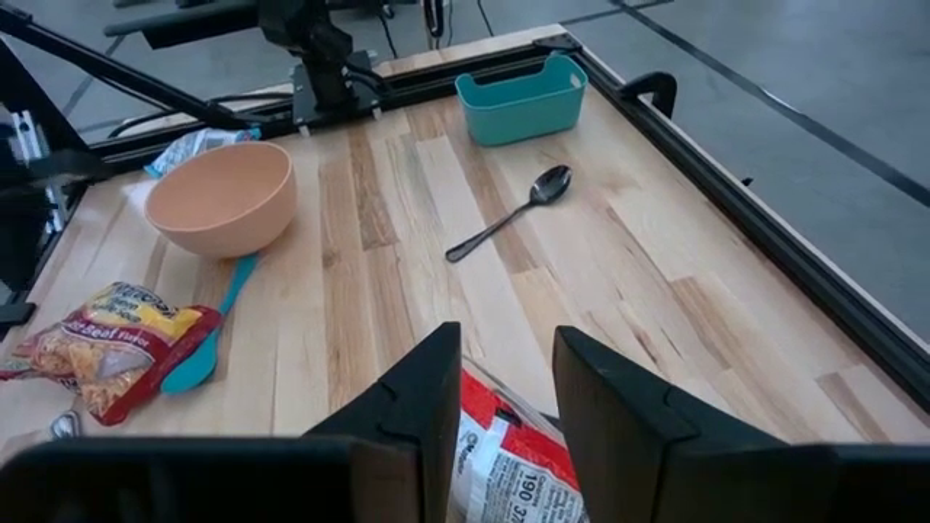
Would denying that the red ramen packet @ 114,347 is to the right of the snack packet @ 515,484 be a mistake?
(A) no
(B) yes
Answer:
A
Would a leftward swipe starting at the snack packet @ 515,484, as seen by the camera, head toward the red ramen packet @ 114,347?
(A) yes
(B) no
Answer:
A
Sweeping sideways from the photo's centre, which direction gets you to the orange bowl @ 221,205 before you hit the edge, left or right?
(A) left
(B) right
Answer:
A
